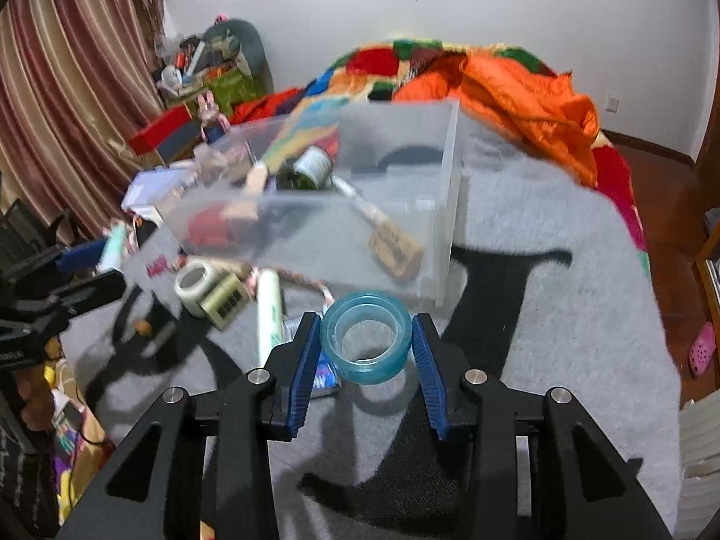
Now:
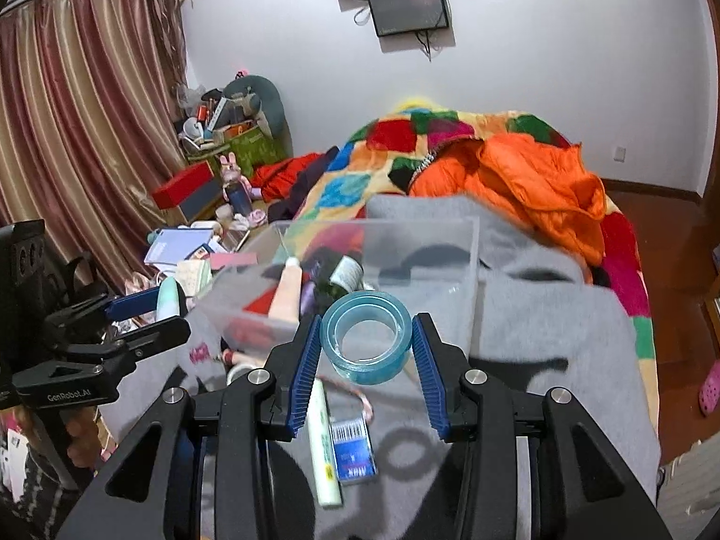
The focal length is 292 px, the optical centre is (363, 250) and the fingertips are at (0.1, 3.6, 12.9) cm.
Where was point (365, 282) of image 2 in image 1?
[335, 177]
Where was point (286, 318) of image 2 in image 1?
[245, 209]
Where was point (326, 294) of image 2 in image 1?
[290, 183]
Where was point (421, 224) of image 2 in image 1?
[396, 121]
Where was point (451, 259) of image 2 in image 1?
[431, 160]
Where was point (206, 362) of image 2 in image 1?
[163, 275]
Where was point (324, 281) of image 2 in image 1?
[288, 170]
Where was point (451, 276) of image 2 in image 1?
[431, 171]
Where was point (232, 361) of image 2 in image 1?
[186, 266]
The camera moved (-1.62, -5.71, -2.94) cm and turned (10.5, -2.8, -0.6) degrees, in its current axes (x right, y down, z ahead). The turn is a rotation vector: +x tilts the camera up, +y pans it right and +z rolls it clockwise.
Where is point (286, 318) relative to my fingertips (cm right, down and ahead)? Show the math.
Same point in image 1: (245, 209)
Lens distortion: too large to triangulate
Depth ~ 26.9 cm
Right of the camera ~ -7.3 cm
Down from the camera ~ 6.5 cm
From the fingertips = (right, down, depth) - fingertips = (-7.3, 6.5, 26.9) - (0.1, 3.6, 12.9) = (-7.4, 2.9, 14.0) cm
Between the fingers? no
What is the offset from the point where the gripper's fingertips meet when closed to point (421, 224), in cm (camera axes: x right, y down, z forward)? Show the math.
Same point in image 1: (396, 121)
Lens distortion: too large to triangulate
Depth ~ 29.5 cm
Right of the camera = (x - centre x) * depth / focal length = (421 - 363) * 29.5 / 292 = 5.9 cm
Down from the camera = (y - centre y) * depth / focal length = (224 - 250) * 29.5 / 292 = -2.6 cm
From the fingertips = (right, down, depth) - fingertips = (5.9, -2.6, 29.5) - (0.1, 3.6, 12.9) = (5.8, -6.2, 16.6) cm
Between the fingers? no
